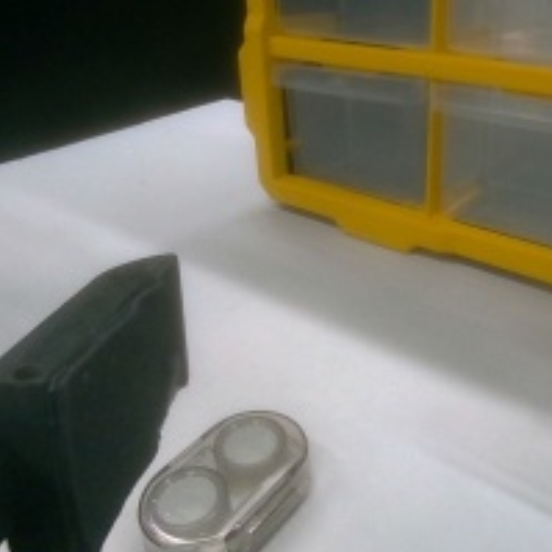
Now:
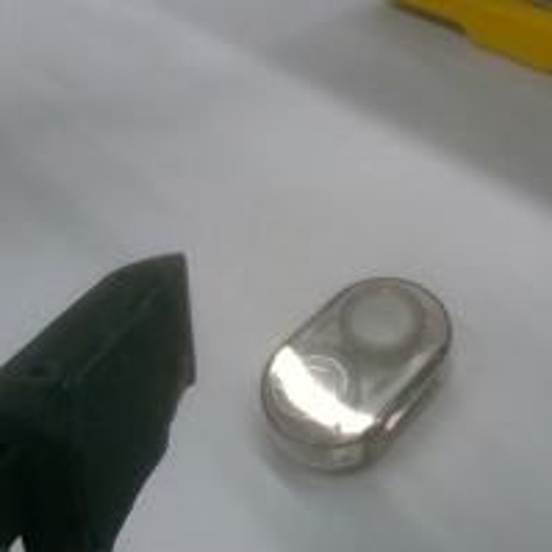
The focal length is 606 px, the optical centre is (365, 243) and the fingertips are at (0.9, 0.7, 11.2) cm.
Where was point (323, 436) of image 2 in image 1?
[192, 542]
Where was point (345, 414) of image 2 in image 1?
[211, 523]
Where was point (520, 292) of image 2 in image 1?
[374, 420]
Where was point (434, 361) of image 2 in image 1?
[290, 472]
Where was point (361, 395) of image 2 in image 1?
[229, 507]
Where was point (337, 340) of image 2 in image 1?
[210, 464]
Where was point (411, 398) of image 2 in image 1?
[272, 505]
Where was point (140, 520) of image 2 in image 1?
out of view
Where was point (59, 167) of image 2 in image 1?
out of view
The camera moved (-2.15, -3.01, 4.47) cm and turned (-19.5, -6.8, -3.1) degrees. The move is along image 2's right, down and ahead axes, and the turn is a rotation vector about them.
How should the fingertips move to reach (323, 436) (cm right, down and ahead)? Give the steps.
In image 1: (192, 542)
Lens distortion: small
Corrected for the turn = (192, 542) rotated by (19.5, 6.8, 3.1) degrees = (272, 304)
Parallax in y = 304 - 436 = -132 px
Pixels from centre = 304 - 243 = 61 px
Depth = (focal length * move down - pixels from centre * move ahead) / parallax = (606 * (-3.01) - 61 * 4.47) / (-132) = (-1824.06 - 272.67) / (-132) = -2096.73 / (-132) = 15.9 cm
Right of the camera = (x - centre x) * depth / focal length = (323 - 365) * 15.9 / 606 = -1.1 cm
Down from the camera = (y - centre y) * depth / focal length = (436 - 243) * 15.9 / 606 = 5.1 cm
Offset = (right, down, depth) - fingertips = (-1.1, 5.1, 15.9) - (0.9, 0.7, 11.2) = (-2.0, 4.4, 4.7) cm
If I closed now, would that point be between the fingertips? no
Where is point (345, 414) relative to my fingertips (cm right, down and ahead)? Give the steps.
In image 1: (211, 523)
Lens distortion: small
Corrected for the turn = (211, 523) rotated by (19.5, 6.8, 3.1) degrees = (288, 290)
Parallax in y = 290 - 414 = -124 px
Pixels from centre = 290 - 243 = 47 px
Depth = (focal length * move down - pixels from centre * move ahead) / parallax = (606 * (-3.01) - 47 * 4.47) / (-124) = (-1824.06 - 210.09) / (-124) = -2034.15 / (-124) = 16.4 cm
Right of the camera = (x - centre x) * depth / focal length = (345 - 365) * 16.4 / 606 = -0.5 cm
Down from the camera = (y - centre y) * depth / focal length = (414 - 243) * 16.4 / 606 = 4.6 cm
Offset = (right, down, depth) - fingertips = (-0.5, 4.6, 16.4) - (0.9, 0.7, 11.2) = (-1.4, 3.9, 5.2) cm
If I closed now, would that point be between the fingertips? no
